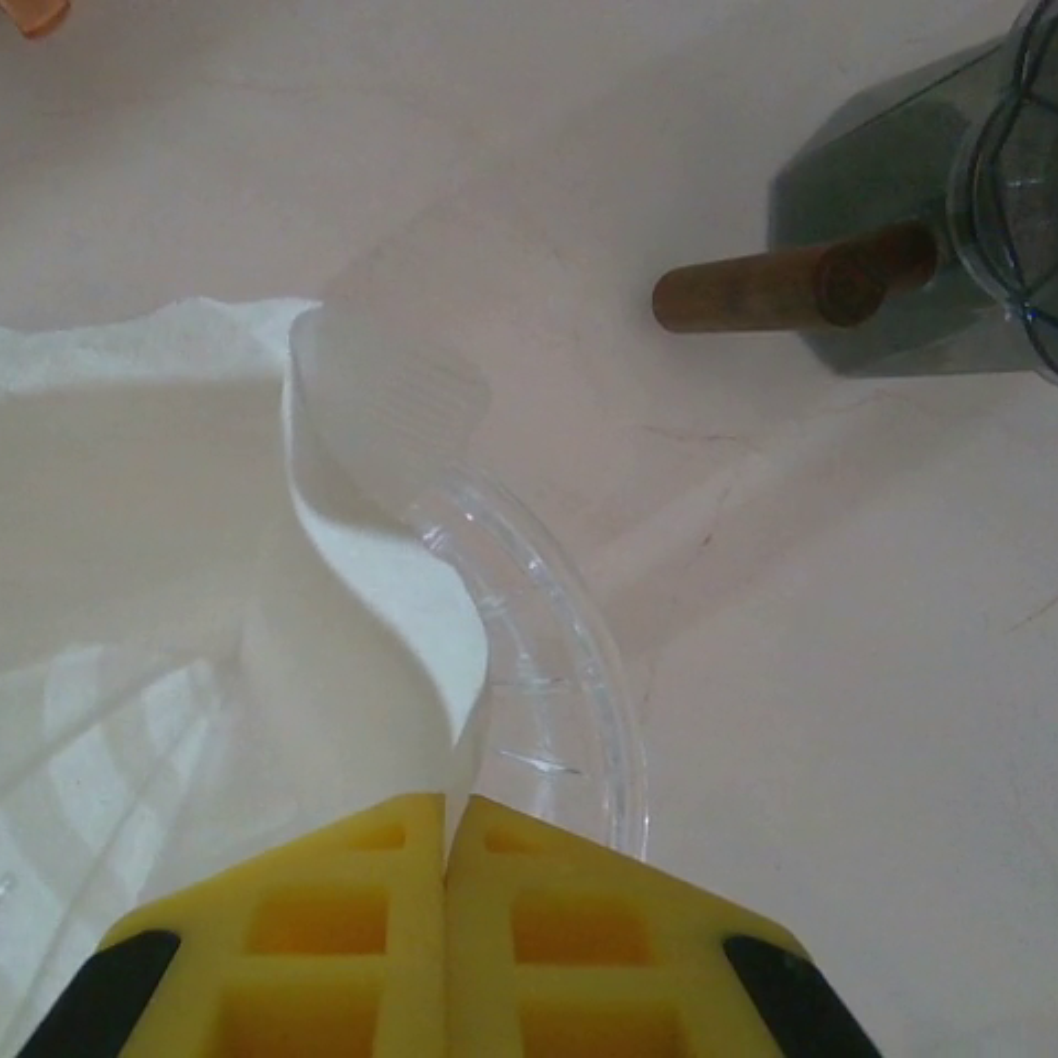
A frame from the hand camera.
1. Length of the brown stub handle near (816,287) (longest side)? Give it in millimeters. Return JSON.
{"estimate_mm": 77}
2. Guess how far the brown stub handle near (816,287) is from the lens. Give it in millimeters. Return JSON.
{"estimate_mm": 189}
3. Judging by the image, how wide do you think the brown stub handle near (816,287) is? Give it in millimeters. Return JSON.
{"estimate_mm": 18}
